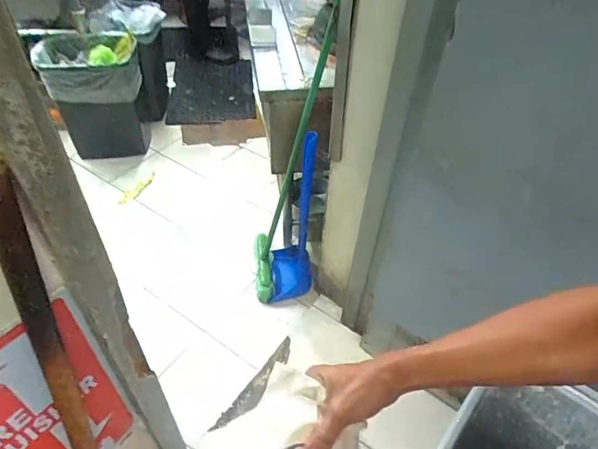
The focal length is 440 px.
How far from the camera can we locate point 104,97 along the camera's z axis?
181.9 centimetres

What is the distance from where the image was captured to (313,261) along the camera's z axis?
1769 mm

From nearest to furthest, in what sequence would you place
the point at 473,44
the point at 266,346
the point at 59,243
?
1. the point at 59,243
2. the point at 473,44
3. the point at 266,346

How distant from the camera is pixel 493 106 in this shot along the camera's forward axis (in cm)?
98.8

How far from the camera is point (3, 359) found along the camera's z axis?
375 mm

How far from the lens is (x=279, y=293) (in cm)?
162.5

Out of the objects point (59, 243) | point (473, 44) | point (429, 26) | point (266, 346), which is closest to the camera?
point (59, 243)

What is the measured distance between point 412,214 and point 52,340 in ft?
3.32

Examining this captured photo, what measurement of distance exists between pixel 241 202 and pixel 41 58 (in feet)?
3.34

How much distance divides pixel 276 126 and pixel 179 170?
2.861ft

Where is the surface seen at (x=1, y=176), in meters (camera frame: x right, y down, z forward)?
(-0.184, -0.029, 0.273)

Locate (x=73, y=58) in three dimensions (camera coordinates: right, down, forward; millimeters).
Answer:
(-967, -712, 1901)

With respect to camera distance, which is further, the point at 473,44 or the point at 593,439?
the point at 593,439

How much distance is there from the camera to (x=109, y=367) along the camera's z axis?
48.0 cm

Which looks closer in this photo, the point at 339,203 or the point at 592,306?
the point at 592,306

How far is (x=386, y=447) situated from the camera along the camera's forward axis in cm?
122.8

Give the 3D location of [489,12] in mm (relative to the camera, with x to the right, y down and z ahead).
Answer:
(300, -332, 695)

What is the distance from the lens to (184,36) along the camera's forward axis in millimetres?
2493

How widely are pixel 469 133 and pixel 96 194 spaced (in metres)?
1.47

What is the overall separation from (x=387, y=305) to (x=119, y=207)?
46.13 inches

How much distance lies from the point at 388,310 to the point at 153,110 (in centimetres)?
165.0

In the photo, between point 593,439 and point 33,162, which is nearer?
point 33,162

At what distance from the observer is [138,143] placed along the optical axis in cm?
201.6
